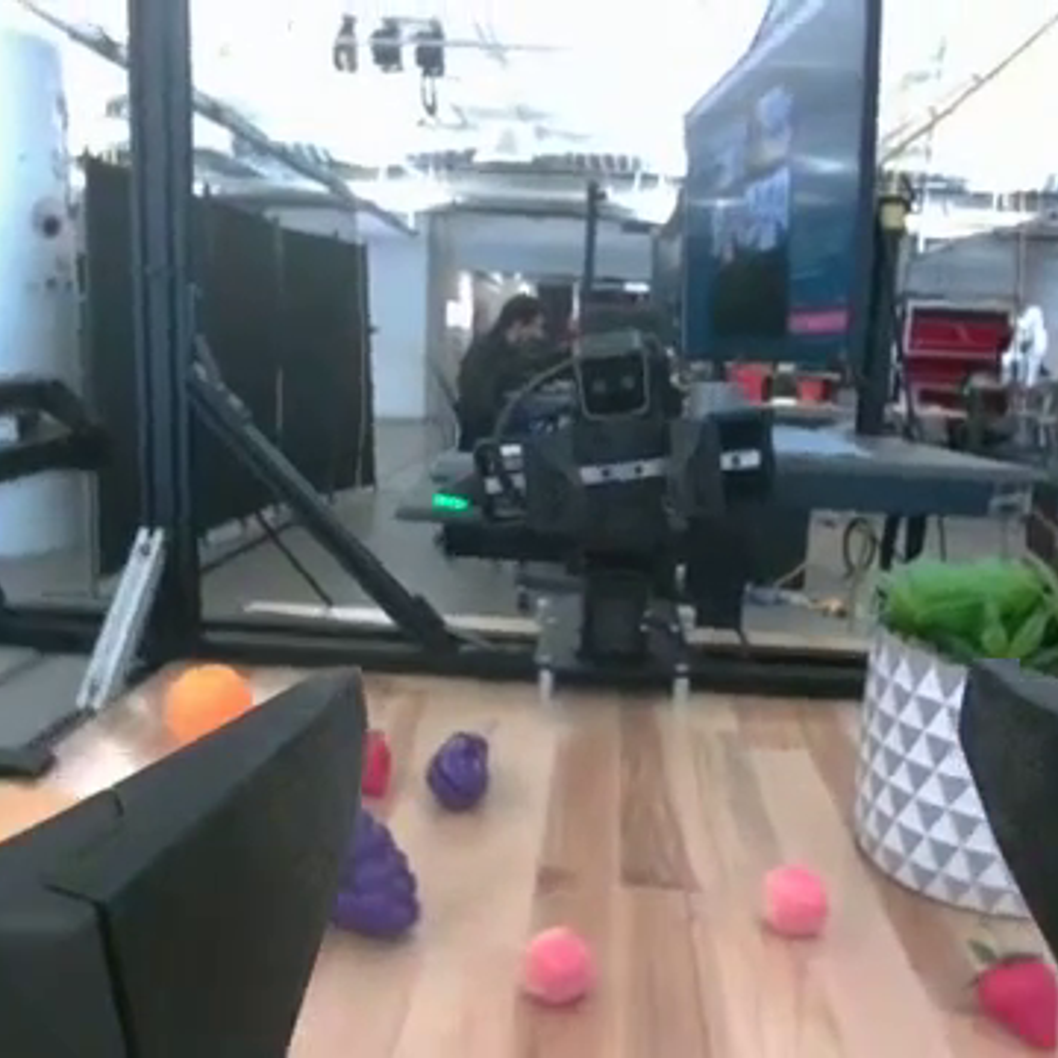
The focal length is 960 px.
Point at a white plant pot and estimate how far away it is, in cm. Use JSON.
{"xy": [921, 833], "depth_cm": 48.9}
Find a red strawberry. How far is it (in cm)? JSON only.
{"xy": [1021, 994], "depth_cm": 38.3}
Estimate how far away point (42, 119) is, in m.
3.644
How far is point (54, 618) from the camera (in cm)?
80.2
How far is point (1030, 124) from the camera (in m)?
4.833
